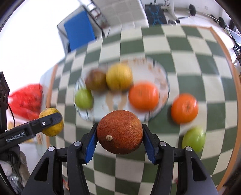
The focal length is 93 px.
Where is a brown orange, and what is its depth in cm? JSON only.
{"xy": [120, 132], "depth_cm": 8.7}
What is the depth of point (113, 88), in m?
0.19
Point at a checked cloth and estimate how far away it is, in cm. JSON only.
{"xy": [188, 49], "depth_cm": 17.7}
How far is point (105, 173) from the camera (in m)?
0.21
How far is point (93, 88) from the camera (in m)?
0.20
